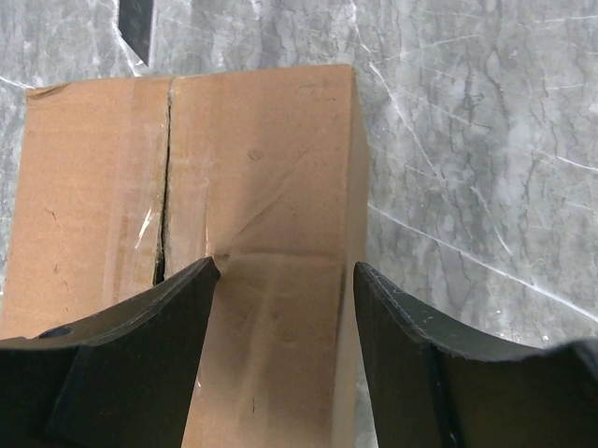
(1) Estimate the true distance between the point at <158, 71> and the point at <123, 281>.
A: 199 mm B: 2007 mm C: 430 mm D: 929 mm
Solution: A
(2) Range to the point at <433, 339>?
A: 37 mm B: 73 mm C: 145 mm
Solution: B
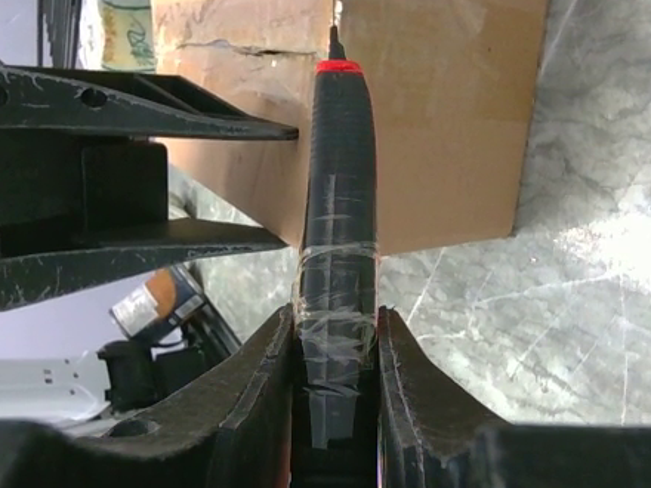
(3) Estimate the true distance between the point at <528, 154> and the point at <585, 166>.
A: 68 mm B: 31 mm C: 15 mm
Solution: B
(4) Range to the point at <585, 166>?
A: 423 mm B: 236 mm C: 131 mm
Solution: B
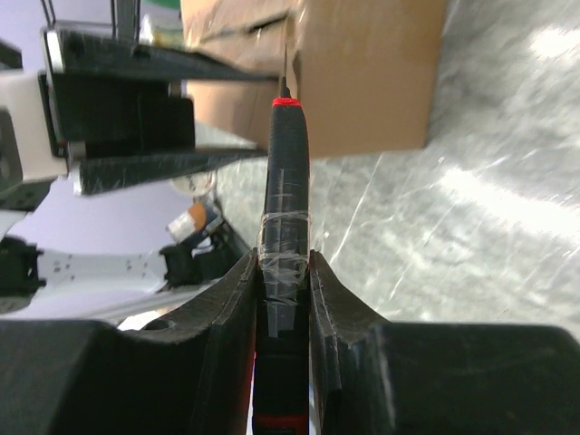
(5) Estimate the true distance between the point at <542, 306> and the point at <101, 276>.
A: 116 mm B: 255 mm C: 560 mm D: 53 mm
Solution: C
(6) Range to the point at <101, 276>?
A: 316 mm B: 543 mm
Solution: B
